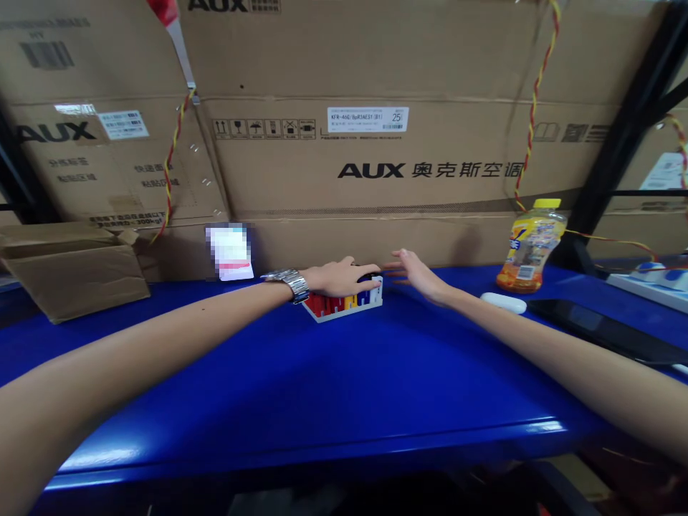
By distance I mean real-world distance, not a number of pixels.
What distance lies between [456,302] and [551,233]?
242 millimetres

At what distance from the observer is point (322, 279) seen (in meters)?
0.276

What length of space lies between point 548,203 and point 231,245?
591 mm

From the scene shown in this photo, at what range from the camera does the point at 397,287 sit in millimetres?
447

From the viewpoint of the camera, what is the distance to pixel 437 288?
319 mm

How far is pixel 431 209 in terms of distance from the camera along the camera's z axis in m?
0.497

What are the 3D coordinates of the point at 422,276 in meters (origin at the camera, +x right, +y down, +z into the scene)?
(0.112, 0.036, 0.328)

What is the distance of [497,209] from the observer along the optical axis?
1.723 feet

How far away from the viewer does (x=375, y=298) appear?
0.373m

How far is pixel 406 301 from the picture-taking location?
40.7 cm

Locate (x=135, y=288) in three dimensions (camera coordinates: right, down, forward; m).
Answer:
(-0.384, 0.075, 0.383)

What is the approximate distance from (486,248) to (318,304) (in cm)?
47.9

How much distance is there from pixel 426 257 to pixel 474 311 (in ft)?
0.923

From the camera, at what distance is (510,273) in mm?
440

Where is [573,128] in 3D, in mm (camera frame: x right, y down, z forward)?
(445, -334, 460)

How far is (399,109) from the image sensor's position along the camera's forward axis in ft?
1.302

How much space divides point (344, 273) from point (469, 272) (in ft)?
1.332

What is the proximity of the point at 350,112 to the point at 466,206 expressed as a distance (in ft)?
1.131
